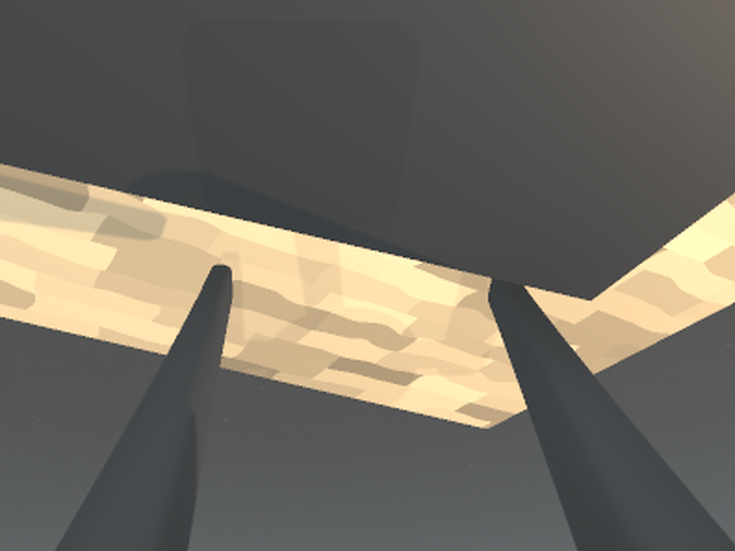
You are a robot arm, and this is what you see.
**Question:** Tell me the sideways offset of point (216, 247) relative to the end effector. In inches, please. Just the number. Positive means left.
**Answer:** 2

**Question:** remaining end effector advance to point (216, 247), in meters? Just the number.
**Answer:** 0.02

